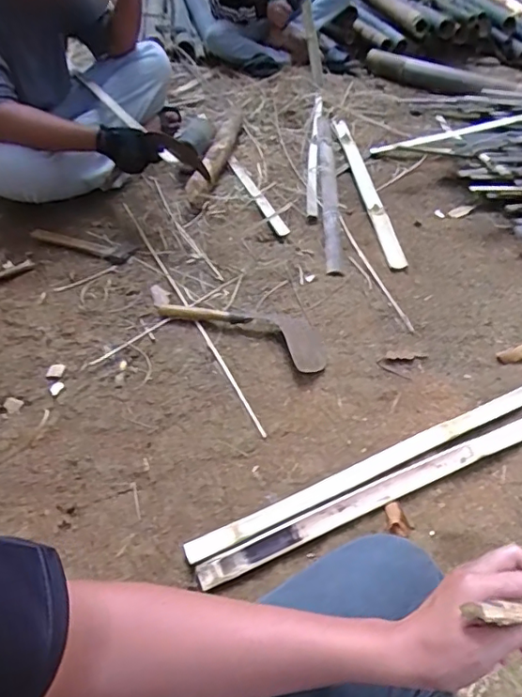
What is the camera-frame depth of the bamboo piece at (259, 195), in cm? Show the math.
Edges: (229, 160), (286, 236)
Physical size parallel to the image plane ≈ 26.5 cm
Size in pixels = √((286 − 229)² + (236 − 160)²) = 95 px
Focal length ≈ 530 px
Distance from the camera = focal length × physical size / size in pixels = 530 × 26.5 / 95 = 147.8 cm
